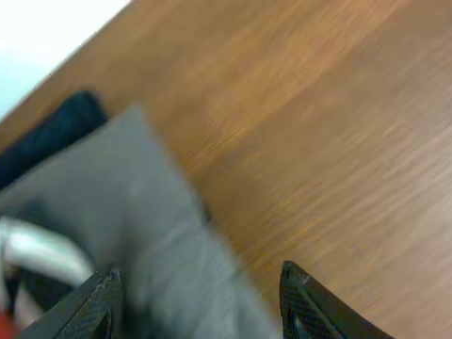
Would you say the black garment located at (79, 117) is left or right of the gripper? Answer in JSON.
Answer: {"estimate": "left"}
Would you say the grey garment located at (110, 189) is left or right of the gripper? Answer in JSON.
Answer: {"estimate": "left"}
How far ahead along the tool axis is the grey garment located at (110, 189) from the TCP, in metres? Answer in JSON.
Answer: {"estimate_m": 0.074}
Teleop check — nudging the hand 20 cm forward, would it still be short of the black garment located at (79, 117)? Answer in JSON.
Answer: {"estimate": false}
